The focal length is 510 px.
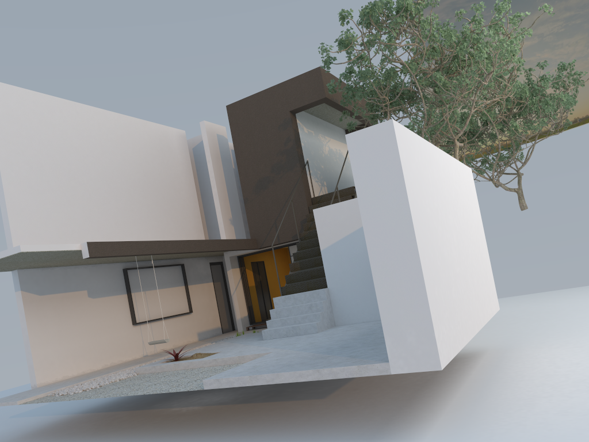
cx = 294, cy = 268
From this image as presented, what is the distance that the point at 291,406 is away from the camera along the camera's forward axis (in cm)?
708

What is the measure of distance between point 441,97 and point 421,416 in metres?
6.77

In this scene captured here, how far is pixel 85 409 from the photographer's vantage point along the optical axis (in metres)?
10.1

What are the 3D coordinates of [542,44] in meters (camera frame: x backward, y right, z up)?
(-19.46, 9.49, 8.60)

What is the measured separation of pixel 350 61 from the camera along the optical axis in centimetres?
855

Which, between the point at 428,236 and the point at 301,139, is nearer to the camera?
the point at 428,236

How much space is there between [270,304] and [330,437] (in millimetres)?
9707

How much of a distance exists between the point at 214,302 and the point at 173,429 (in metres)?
7.14

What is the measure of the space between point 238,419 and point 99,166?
7240 millimetres

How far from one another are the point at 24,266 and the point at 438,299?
742 cm

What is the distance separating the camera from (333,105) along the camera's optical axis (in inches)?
486

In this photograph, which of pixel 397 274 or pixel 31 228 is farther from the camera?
pixel 31 228

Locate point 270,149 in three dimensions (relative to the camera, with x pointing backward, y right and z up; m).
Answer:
(-12.46, -0.59, 2.92)

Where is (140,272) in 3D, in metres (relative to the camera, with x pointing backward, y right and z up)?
(-11.85, -3.61, -0.08)

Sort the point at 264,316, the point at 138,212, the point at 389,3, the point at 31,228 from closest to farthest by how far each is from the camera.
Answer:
1. the point at 389,3
2. the point at 31,228
3. the point at 138,212
4. the point at 264,316

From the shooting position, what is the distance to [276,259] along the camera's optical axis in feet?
51.7

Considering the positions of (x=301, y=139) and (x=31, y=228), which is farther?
(x=301, y=139)

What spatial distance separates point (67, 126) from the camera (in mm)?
10832

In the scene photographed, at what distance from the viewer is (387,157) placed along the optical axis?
4.76m

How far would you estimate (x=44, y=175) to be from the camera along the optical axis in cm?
1014

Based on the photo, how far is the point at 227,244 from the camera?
38.5 ft

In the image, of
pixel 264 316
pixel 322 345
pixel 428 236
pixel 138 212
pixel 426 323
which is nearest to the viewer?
pixel 426 323

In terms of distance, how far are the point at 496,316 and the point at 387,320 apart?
27.7 feet
